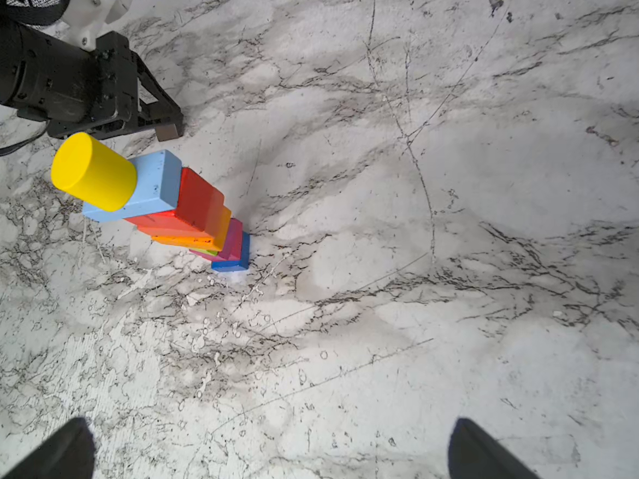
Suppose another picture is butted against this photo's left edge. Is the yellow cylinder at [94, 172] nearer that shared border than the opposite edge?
yes

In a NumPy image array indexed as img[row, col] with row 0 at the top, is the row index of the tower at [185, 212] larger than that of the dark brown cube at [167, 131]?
yes

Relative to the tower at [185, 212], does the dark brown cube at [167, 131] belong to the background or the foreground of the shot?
the background

